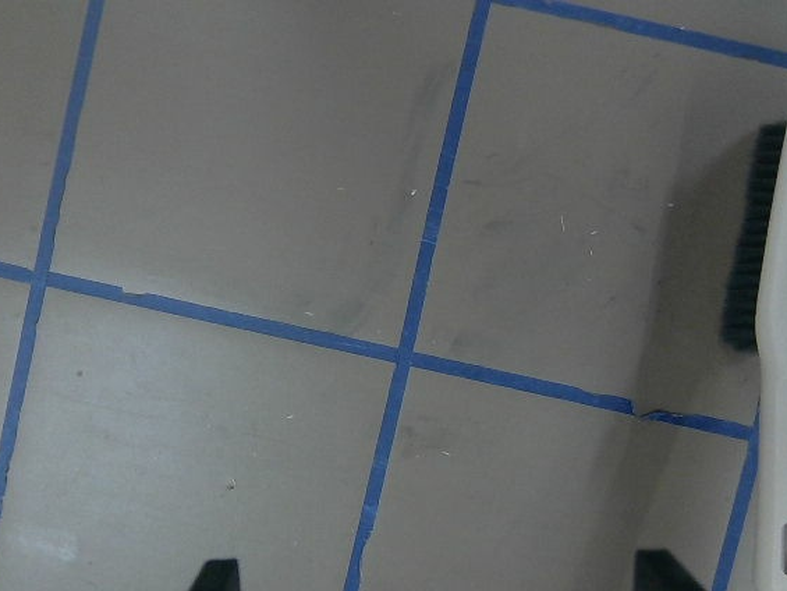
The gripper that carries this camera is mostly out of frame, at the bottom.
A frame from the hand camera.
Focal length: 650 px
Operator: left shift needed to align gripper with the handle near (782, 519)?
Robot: no
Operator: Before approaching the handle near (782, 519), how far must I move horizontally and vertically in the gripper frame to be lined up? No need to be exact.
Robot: Shift 8in to the right and 2in down.
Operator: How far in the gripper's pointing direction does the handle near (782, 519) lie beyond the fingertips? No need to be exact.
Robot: Close to 7in.
